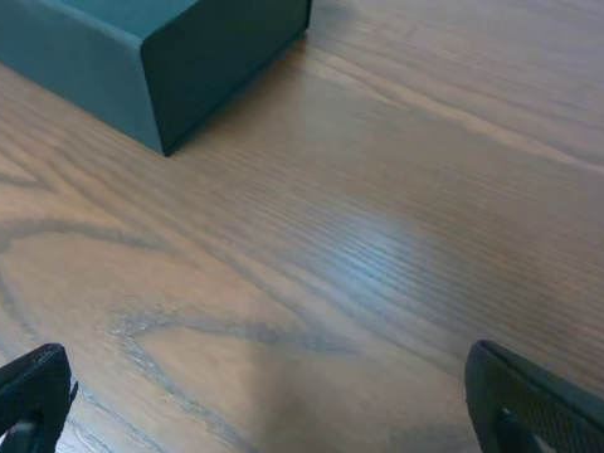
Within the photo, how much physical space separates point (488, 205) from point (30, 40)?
29.7cm

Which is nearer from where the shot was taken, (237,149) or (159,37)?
(159,37)

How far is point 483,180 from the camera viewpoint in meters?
0.267

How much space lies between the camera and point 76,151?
24.8cm

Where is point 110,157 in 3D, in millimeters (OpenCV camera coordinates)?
(-122, -44, 247)

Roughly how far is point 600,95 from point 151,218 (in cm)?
33.8

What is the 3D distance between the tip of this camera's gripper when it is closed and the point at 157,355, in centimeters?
11.2

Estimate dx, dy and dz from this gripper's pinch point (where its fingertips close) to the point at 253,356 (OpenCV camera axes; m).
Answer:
(-0.013, 0.027, 0.097)

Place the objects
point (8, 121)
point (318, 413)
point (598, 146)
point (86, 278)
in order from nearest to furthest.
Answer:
point (318, 413), point (86, 278), point (8, 121), point (598, 146)

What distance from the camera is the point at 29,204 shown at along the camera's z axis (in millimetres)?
223

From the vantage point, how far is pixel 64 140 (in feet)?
0.827

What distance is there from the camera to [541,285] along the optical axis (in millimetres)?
230

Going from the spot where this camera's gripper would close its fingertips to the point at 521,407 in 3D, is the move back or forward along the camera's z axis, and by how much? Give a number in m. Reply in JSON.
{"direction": "back", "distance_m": 0.017}

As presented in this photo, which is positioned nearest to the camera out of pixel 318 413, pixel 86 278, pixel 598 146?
pixel 318 413

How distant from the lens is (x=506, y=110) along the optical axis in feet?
1.010

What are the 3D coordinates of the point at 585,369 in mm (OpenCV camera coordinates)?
(134, 68, 207)

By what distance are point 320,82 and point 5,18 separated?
21.0 cm

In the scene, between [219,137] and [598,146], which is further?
[598,146]

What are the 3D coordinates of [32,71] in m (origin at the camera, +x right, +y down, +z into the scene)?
(-0.185, -0.107, 0.261)

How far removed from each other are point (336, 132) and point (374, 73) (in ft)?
0.240

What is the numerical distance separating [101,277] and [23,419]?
0.136 m

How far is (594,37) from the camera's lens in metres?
0.371

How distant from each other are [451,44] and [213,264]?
276mm

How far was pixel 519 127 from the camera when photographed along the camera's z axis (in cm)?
29.9

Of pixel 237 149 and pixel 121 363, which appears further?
pixel 237 149

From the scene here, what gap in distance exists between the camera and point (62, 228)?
21.7 centimetres

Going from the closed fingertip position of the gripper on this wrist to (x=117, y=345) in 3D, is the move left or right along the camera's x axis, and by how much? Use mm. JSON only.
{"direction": "left", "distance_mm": 78}
